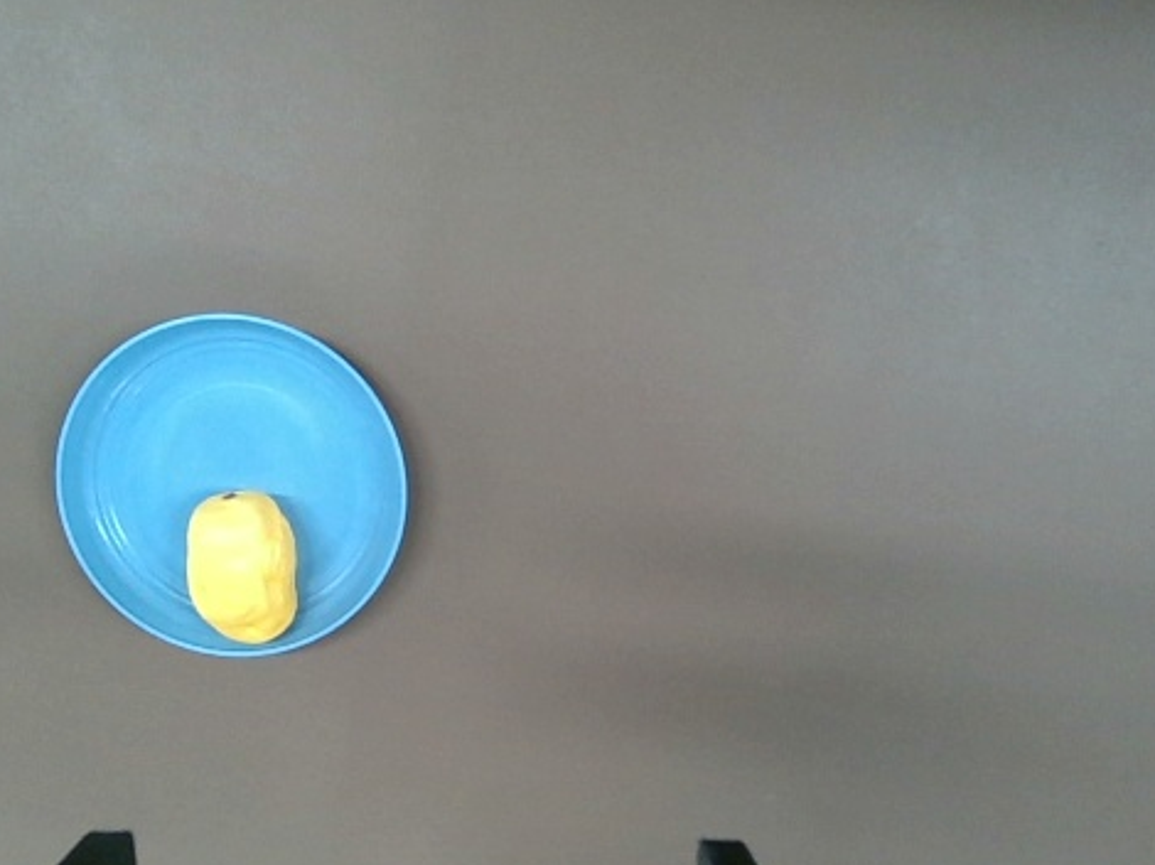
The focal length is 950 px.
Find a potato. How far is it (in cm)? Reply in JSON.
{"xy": [242, 571], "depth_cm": 52.0}
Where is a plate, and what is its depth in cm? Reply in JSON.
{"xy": [187, 423], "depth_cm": 54.8}
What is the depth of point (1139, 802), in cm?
60.5
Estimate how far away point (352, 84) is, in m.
0.514
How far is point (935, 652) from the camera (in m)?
0.584
